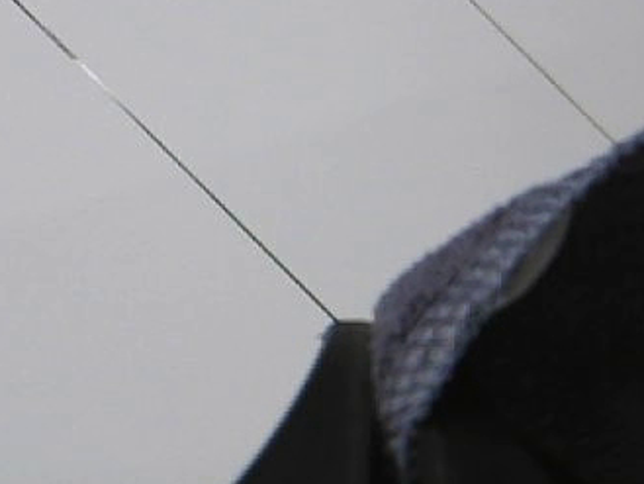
**Question:** What's the depth to the spot at pixel (361, 10), in m? Reply in plain English.
**Answer:** Its depth is about 1.063 m.

**Question:** The spot at pixel (443, 430) further away than the spot at pixel (233, 10)?
**Answer:** no

**Question:** Please report the distance between the lens and the spot at pixel (22, 187). (in m) Reply in plain English.
**Answer:** About 0.957 m from the camera.

**Question:** How far from the camera would you say the spot at pixel (341, 316) is, in m? Reply in plain English.
**Answer:** 0.993 m or so.

**Question:** What depth would a depth sensor at the camera report for the spot at pixel (378, 357), in m? Reply in plain English.
**Answer:** The spot at pixel (378, 357) sits about 0.105 m away.

**Question:** the depth at the spot at pixel (128, 198), in m? Reply in plain English.
**Answer:** Maybe 0.973 m.

**Question:** how far is the spot at pixel (378, 357) from the spot at pixel (22, 187) in real life
(in m) Reply in plain English.
**Answer:** I'd say 0.904 m.

